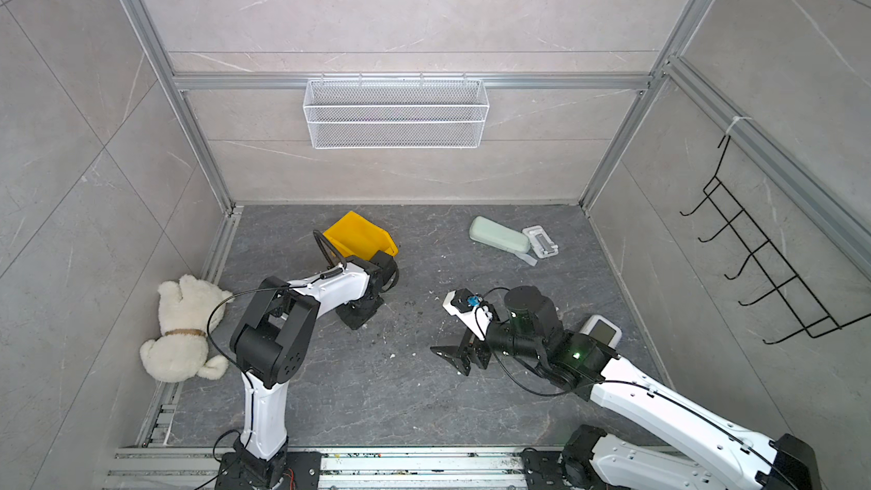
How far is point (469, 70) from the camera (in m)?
0.931
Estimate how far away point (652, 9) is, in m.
0.831
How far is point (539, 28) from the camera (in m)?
0.860
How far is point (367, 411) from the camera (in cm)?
82.8
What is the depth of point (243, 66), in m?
0.922
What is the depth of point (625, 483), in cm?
59.6
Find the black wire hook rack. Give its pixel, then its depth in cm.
(813, 321), 59.4 cm
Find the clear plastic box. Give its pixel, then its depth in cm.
(543, 245), 111.0 cm
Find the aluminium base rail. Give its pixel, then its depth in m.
(152, 487), 0.736 m
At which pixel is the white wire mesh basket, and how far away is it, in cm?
(332, 120), 95.8 cm
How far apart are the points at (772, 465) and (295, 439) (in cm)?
74.9
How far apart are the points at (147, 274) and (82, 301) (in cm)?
17.6
